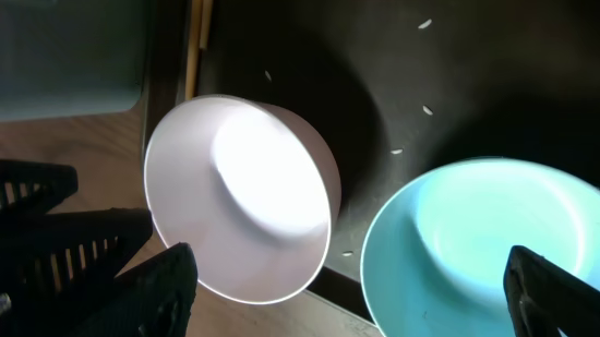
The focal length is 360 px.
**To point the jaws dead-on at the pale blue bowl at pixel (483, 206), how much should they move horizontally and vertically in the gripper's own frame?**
Move the gripper 73 mm right and 36 mm down.

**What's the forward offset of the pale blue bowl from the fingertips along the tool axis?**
I'd say 87 mm.

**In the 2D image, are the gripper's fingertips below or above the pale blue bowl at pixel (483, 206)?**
The gripper's fingertips appear below the pale blue bowl at pixel (483, 206) in the 2D image.

